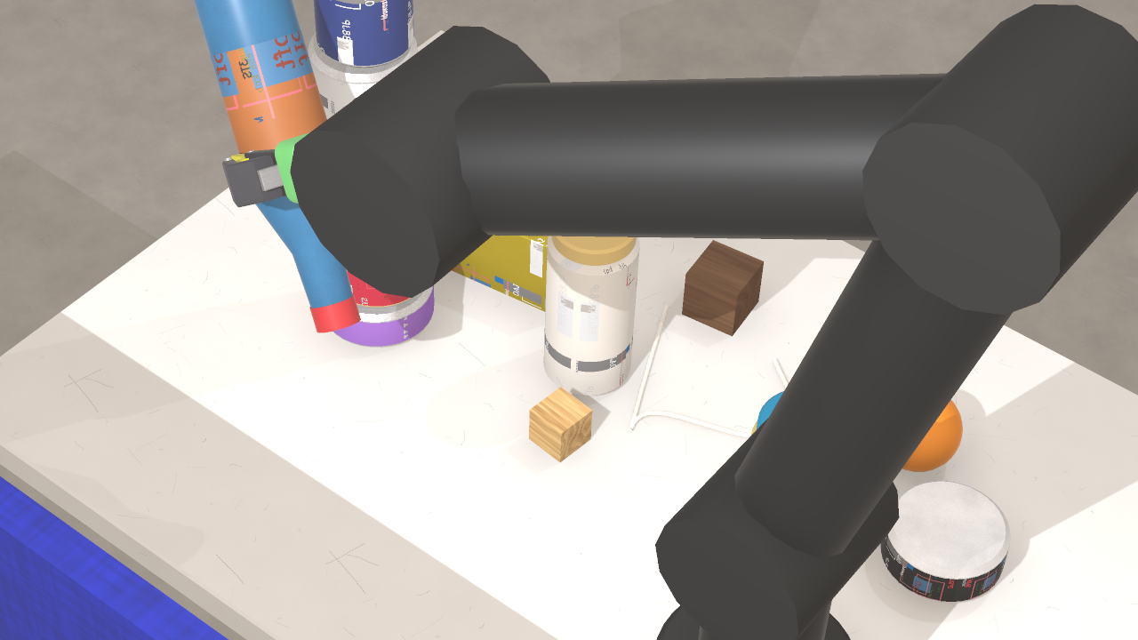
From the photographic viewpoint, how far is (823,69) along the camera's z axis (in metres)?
3.024

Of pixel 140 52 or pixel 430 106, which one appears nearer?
pixel 430 106

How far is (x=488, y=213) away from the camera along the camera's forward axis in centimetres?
107.4

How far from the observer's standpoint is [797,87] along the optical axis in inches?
39.50

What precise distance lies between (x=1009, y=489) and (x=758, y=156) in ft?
1.974

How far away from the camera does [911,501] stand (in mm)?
1460

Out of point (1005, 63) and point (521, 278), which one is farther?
point (521, 278)

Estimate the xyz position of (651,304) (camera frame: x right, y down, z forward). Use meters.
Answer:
(0.063, -0.012, 1.634)

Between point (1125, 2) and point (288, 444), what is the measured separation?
200.8cm

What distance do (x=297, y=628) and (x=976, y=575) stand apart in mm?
456

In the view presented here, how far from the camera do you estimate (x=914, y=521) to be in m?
1.448

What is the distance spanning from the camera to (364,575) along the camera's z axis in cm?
144.6

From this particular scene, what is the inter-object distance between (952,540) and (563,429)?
281 millimetres

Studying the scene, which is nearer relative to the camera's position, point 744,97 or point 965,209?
point 965,209

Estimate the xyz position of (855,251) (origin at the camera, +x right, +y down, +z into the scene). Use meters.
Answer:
(0.227, -0.055, 1.682)

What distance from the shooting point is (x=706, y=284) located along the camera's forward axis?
1.592 meters

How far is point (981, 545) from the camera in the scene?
1435 mm
